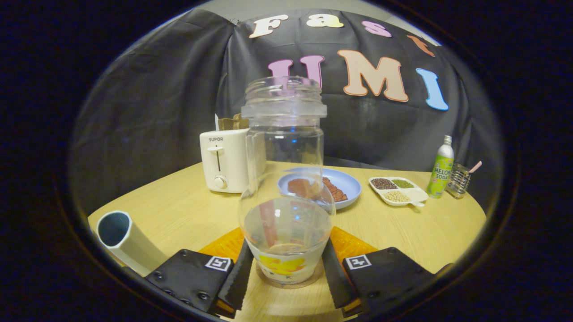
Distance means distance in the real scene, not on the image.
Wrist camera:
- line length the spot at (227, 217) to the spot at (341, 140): 61.4 cm
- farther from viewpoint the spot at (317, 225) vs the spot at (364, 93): The spot at (364, 93)
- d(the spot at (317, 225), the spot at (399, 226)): 23.5 cm
